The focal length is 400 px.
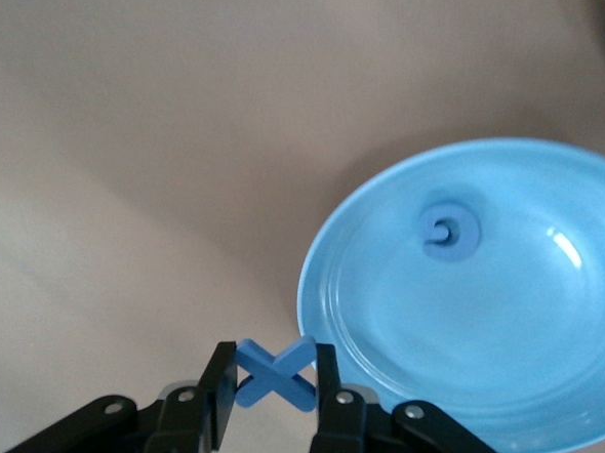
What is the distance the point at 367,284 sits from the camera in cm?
23.5

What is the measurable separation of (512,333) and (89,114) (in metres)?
0.285

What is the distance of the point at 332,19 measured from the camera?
0.637 ft

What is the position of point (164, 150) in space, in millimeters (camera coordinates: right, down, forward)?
(-83, -46, 239)

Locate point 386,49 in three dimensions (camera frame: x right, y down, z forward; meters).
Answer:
(0.041, -0.087, 0.194)

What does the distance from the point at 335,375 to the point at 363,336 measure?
11.7 cm

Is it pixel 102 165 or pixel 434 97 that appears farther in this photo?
pixel 102 165

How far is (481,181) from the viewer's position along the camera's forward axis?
0.197m

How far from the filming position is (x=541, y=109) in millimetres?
189

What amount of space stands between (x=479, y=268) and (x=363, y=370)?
0.320 feet

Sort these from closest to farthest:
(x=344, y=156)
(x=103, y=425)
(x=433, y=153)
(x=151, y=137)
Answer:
1. (x=103, y=425)
2. (x=433, y=153)
3. (x=344, y=156)
4. (x=151, y=137)

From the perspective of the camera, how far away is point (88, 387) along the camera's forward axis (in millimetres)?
339

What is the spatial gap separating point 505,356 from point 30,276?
1.120ft

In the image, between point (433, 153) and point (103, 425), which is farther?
point (433, 153)

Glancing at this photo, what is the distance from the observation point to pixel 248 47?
207mm

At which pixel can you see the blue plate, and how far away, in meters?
(543, 327), 0.225 meters

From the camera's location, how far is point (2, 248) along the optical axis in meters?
0.299

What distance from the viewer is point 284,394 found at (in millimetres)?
154
